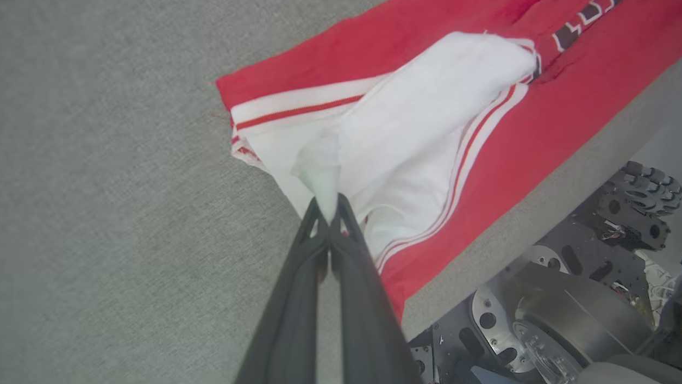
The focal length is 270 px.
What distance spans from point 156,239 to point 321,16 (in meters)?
0.182

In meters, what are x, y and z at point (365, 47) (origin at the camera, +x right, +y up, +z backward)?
(0.017, 0.099, -0.177)

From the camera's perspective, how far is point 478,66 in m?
0.167

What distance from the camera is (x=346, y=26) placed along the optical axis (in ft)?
0.565

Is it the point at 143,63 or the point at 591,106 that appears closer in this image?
the point at 143,63

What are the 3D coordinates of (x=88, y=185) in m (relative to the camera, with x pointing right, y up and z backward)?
(-0.161, 0.004, -0.163)

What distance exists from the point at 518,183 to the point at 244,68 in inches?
8.45

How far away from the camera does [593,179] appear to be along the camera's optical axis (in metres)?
0.229

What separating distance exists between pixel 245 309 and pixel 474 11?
26.3cm

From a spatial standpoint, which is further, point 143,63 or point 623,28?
point 623,28

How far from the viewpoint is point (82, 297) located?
0.167 meters

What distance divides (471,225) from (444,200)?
0.136 feet

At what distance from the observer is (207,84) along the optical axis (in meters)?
0.167

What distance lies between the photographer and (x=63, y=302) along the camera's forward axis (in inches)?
6.53

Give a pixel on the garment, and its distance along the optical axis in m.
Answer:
(482, 131), 0.183 m

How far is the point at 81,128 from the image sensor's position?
0.161 metres

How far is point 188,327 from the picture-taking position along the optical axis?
6.92 inches
